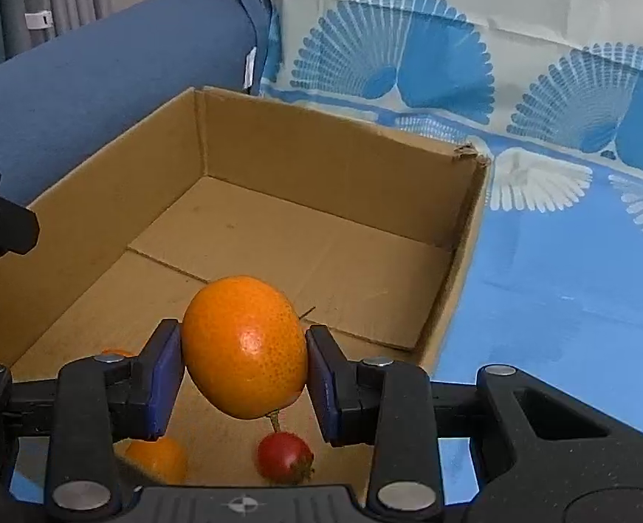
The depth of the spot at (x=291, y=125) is 19 in.
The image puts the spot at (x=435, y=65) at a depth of 26 in.
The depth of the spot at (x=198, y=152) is 21 in.
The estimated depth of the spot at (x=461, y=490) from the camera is 12 in.
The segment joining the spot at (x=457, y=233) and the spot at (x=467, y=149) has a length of 3 in.
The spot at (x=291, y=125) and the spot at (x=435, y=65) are 11 in apart.
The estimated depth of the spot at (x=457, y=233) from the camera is 19 in.
